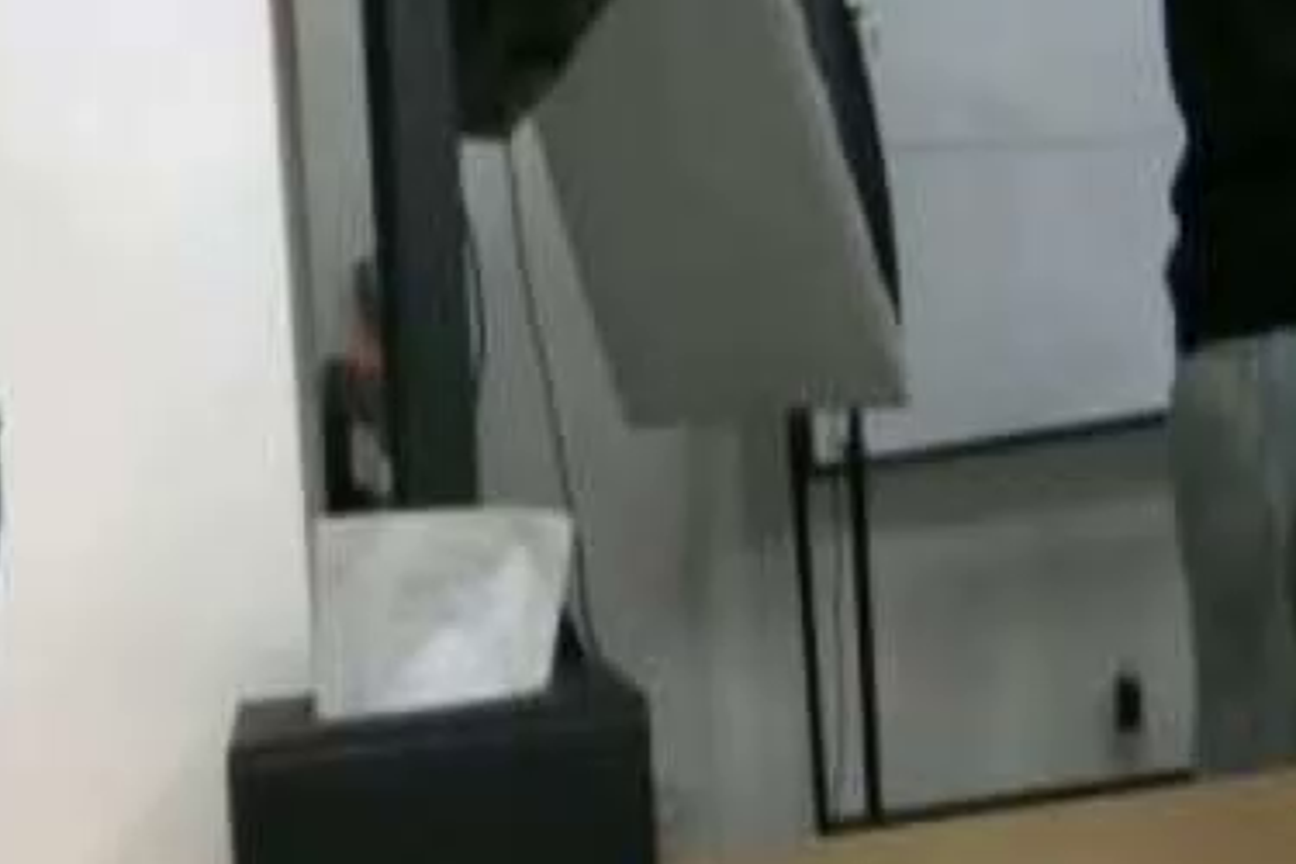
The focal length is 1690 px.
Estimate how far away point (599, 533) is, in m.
3.271
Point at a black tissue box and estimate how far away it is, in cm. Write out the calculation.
Position in the image: (461, 841)
Edges: (236, 857), (654, 802)
Span in the image = sqrt((654 - 236)^2 + (857 - 802)^2) = 422 px
Physical span: about 19.5 cm
Depth = focal length * physical span / span in the image = 1690 * 19.5 / 422 = 78.1 cm
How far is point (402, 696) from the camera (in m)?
0.832
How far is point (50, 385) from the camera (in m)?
0.922
